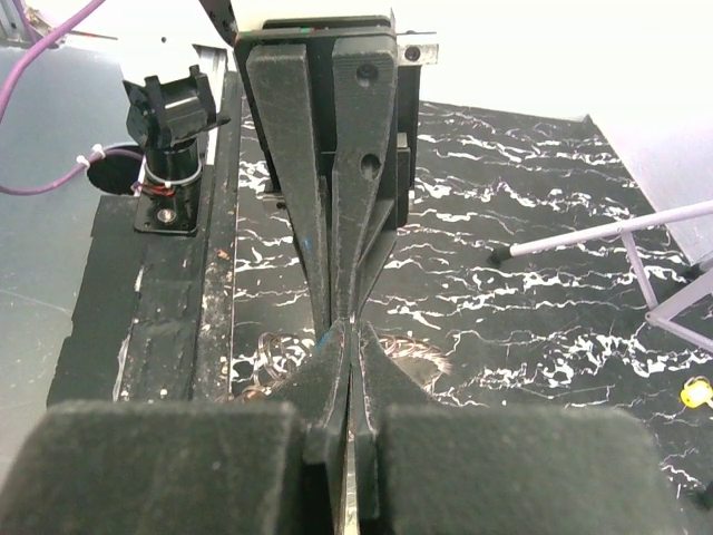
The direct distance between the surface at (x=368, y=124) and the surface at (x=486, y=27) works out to 72.9 centimetres.
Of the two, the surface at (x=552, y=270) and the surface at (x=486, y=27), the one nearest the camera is the surface at (x=552, y=270).
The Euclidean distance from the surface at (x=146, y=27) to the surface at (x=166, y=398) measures 35.0 centimetres.
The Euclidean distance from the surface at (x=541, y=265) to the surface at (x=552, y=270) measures 1.6 centimetres.
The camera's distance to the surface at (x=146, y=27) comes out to 40.9 centimetres.
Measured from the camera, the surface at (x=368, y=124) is 16.1 centimetres away.
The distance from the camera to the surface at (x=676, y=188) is 72.6 centimetres.
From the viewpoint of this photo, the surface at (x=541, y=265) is 61.1 centimetres away.
